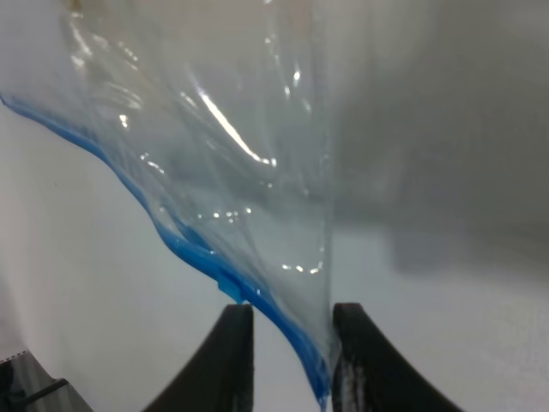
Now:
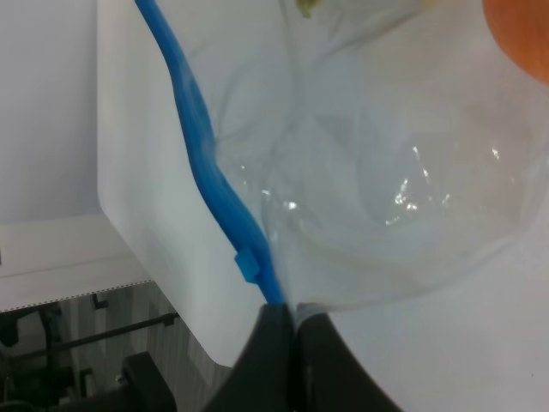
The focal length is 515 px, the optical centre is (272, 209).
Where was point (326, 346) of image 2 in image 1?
on the gripper
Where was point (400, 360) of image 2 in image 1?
[149, 302]
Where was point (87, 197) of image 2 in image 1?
out of view
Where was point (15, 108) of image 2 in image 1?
out of view
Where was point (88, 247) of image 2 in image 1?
out of view
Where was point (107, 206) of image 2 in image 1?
out of view
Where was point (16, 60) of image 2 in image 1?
out of view
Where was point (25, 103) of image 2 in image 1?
out of view
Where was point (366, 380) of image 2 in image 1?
on the gripper
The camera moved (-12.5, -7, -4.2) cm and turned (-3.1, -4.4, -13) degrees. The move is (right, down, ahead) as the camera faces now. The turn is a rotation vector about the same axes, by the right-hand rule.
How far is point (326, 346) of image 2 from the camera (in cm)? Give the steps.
In image 1: it moves with the camera, so can't triangulate
Depth ≈ 9.5 cm
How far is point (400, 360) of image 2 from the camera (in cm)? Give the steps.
In image 1: (149, 302)
Lens distortion: small
With the camera's turn undone = (149, 302) rotated by (3.1, 4.4, 13) degrees = (176, 248)
Parallax in x = 176 - 400 = -224 px
Pixels from centre = 176 - 272 = -96 px
Depth = (focal length * move right - pixels from centre * move ahead) / parallax = (515 * (-12.5) - (-96) * (-4.2)) / (-224) = (-6437.5 - 403.2) / (-224) = -6840.7 / (-224) = 30.5 cm
